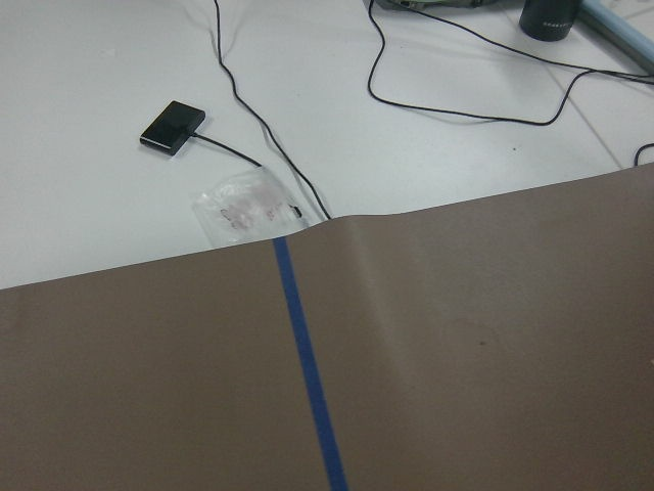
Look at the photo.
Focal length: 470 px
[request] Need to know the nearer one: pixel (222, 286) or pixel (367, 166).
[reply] Pixel (222, 286), it seems.
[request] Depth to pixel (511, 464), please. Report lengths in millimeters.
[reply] I'd say 289mm.
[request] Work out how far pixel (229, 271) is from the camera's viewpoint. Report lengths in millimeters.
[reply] I'd estimate 356mm.
